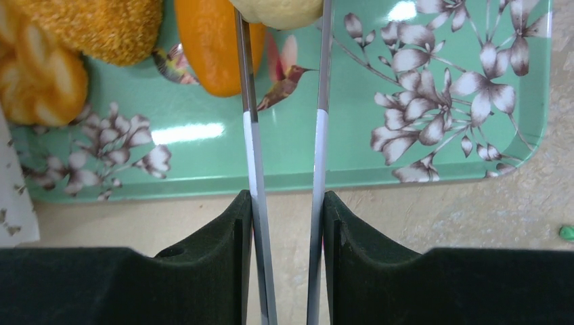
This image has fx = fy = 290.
Is less or more of the tray seen at (439, 111) found on the photo's right half than on its left half?
Options: more | less
Answer: more
With the camera held level facing south, which way from centre lies the bow-printed paper bag seen at (18, 220), east or west?
Options: east | west
Answer: east
